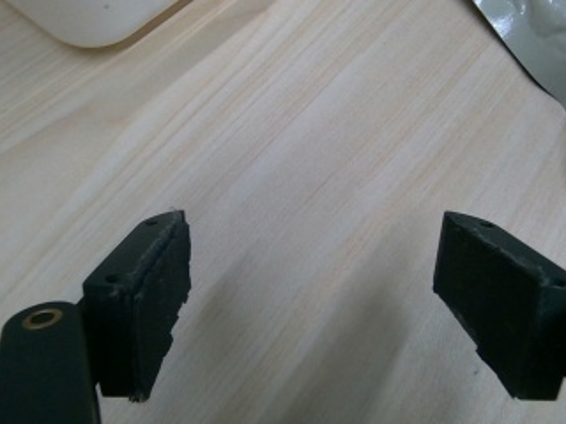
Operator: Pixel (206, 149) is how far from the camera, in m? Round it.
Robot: 0.14
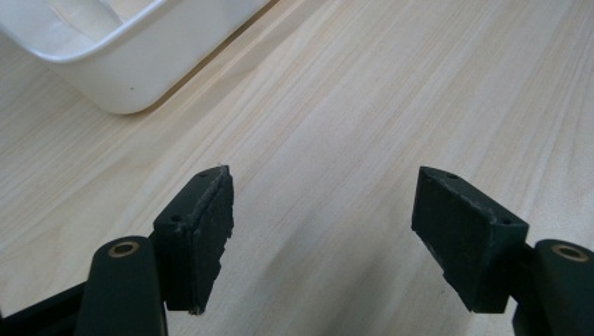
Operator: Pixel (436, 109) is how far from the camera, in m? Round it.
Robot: 0.15
